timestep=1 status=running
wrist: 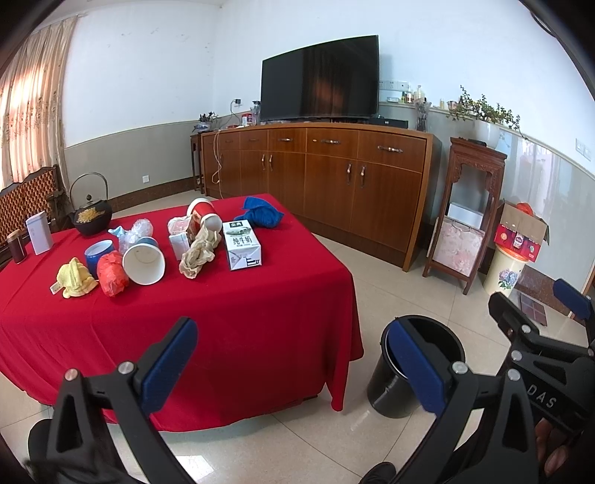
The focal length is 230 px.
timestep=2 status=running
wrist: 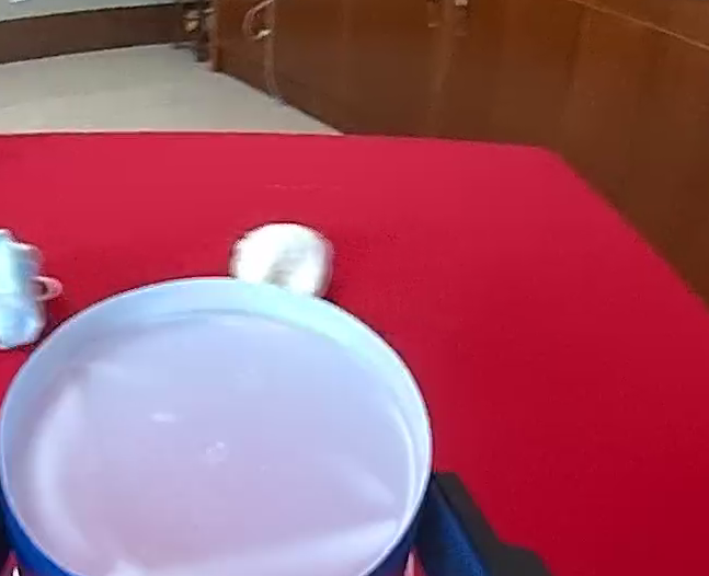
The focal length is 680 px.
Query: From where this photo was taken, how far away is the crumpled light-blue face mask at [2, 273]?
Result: Depth: 10.5 inches.
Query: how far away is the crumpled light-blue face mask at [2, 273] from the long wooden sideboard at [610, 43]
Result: 48.2 inches or so.
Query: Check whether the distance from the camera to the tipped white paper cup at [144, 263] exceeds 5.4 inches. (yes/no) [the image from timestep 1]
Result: Yes.
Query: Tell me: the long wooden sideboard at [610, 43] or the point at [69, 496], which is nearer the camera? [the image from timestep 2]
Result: the point at [69, 496]
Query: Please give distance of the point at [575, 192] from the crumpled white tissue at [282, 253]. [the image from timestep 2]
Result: Straight line: 12.8 inches.
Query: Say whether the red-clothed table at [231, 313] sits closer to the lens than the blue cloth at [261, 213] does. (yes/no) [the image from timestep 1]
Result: Yes.
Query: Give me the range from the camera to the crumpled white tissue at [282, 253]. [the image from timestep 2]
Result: 13.0 inches or so.
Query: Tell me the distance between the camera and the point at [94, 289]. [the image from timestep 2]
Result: 13.3 inches from the camera.
